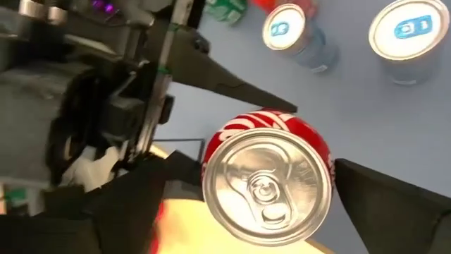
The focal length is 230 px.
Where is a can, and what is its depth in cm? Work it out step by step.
Pixel: (268, 173)
Edge pixels: (203, 178), (333, 178)
Size in the image = 333 − 203 = 130 px
True size ≈ 5.6 cm
Depth = focal length × true size / size in the image = 230 × 5.6 / 130 = 9.9 cm
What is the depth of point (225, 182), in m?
0.10
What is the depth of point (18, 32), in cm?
9.9
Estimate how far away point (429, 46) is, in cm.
19.5
